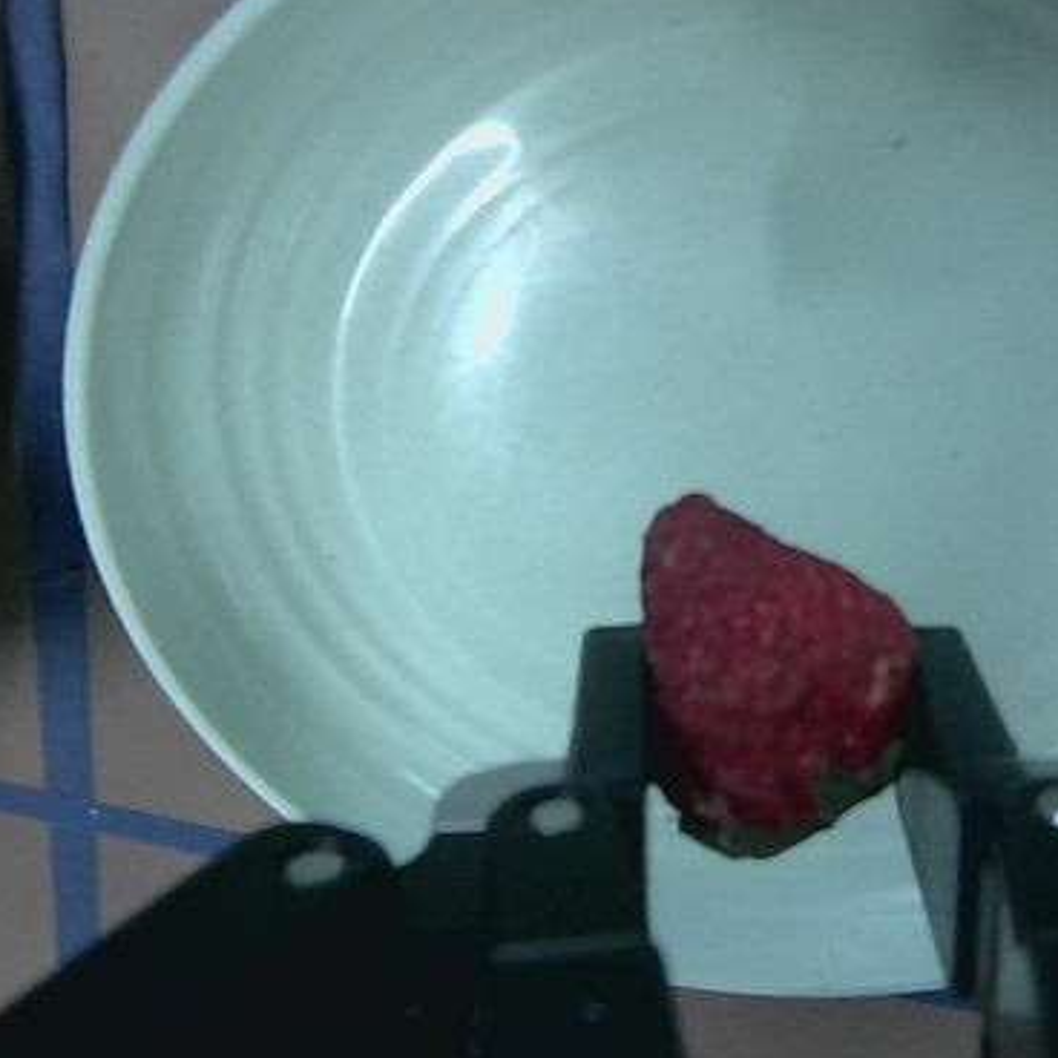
**Question:** Toward the red strawberry seen at (783, 656), how far does the pale mint plate seen at (866, 173) need to go in each camera direction: left/right, up/down, forward/back?
**Answer:** left: 1.5 cm, down: 5.3 cm and back: 4.8 cm

**Question:** Does the width of the red strawberry seen at (783, 656) fall short of 5 cm?
**Answer:** yes

